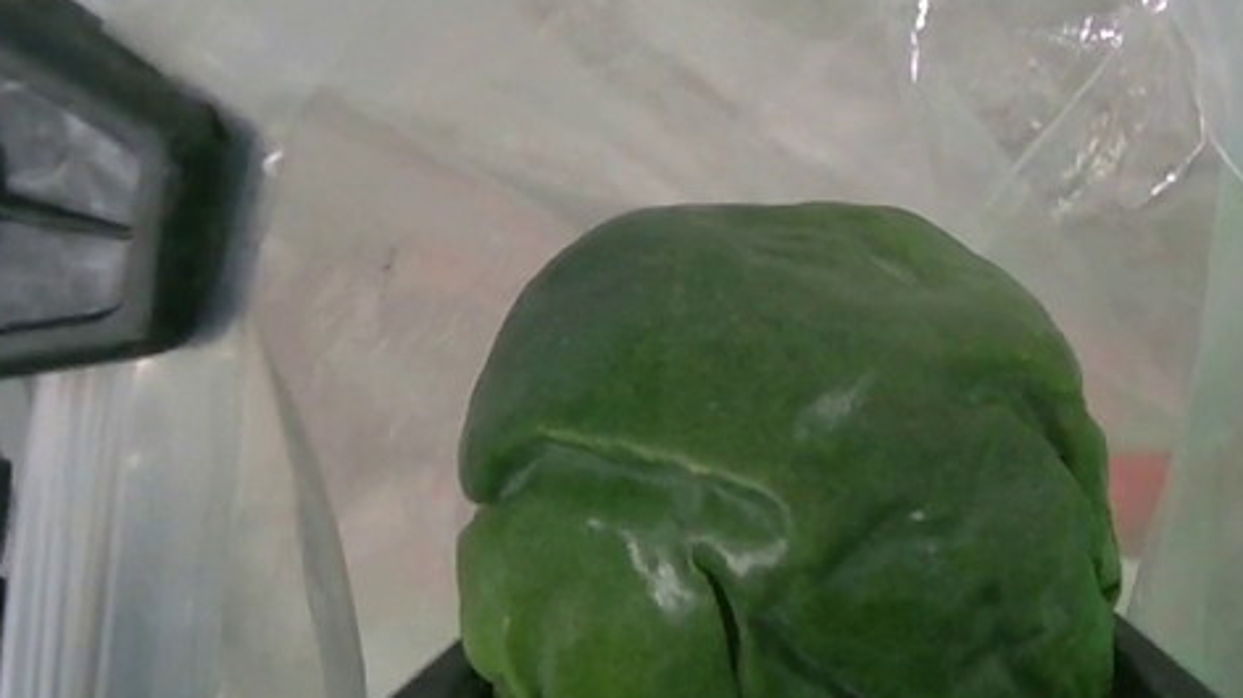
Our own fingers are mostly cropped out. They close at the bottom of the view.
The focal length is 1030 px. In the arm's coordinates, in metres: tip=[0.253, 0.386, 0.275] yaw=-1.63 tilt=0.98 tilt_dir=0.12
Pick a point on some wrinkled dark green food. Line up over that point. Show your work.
Wrinkled dark green food: pixel (788, 564)
Spot straight below the gripper: (801, 667)
Error right in the picture: about 0.006 m
Error up in the picture: about 0.003 m
Picture right, in the arm's axes = (cos(yaw), sin(yaw)) = (cos(-1.63), sin(-1.63)) = (-0.059, -0.998)
Picture up, in the arm's axes = (-sin(yaw), cos(yaw)) = (0.998, -0.059)
Move = error right * picture right + error up * picture up = 0.006 * (-0.059, -0.998) + 0.003 * (0.998, -0.059) = (0.003, -0.006) m
New position = tip + move = (0.253, 0.386) + (0.003, -0.006) = (0.256, 0.380) m
Length of the move = sqrt(0.003^2 + (-0.006)^2) = 0.007 m
Lined up before moving (within 0.02 m)? 0.007 < 0.02, so yes
